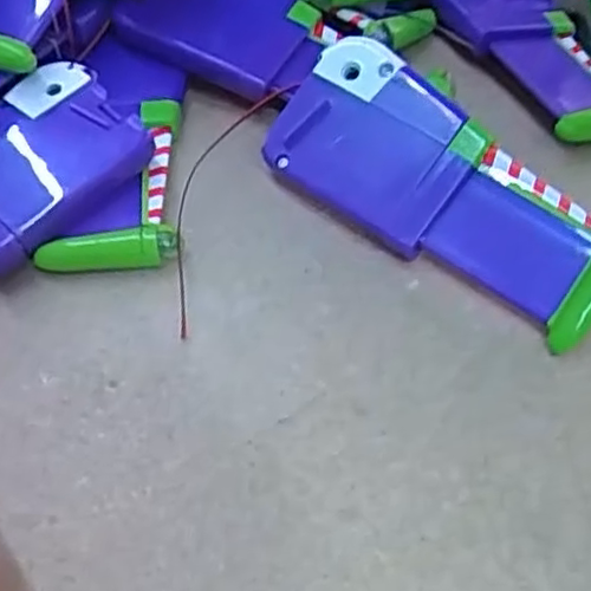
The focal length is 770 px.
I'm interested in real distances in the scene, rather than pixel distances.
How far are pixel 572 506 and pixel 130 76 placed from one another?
0.200 metres

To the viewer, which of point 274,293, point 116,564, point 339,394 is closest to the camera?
point 116,564

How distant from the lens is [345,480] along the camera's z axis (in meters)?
0.197

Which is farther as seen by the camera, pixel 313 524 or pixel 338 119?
pixel 338 119

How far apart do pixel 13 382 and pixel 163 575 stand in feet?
0.240

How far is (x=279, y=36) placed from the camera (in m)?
0.274

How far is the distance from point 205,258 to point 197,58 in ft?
0.248

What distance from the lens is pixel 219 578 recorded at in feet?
0.604

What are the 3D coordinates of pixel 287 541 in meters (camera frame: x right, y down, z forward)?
(-0.002, 0.061, 0.189)

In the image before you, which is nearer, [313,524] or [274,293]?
[313,524]

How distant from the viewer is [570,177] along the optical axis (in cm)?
26.0

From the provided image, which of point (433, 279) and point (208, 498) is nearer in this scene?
point (208, 498)

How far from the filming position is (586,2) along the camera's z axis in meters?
0.310

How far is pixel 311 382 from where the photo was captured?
21.5cm

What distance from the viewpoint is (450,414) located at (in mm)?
209

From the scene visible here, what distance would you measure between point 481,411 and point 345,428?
38mm

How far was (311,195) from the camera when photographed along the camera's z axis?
0.247 m

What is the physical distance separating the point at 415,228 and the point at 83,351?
0.105 m

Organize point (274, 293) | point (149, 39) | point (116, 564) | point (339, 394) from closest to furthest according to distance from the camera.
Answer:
point (116, 564) < point (339, 394) < point (274, 293) < point (149, 39)

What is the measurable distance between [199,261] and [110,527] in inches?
3.41

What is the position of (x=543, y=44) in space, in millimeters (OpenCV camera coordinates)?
(93, -94, 290)

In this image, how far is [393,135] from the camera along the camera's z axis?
24.3cm

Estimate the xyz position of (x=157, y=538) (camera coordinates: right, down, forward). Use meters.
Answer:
(-0.034, 0.060, 0.190)
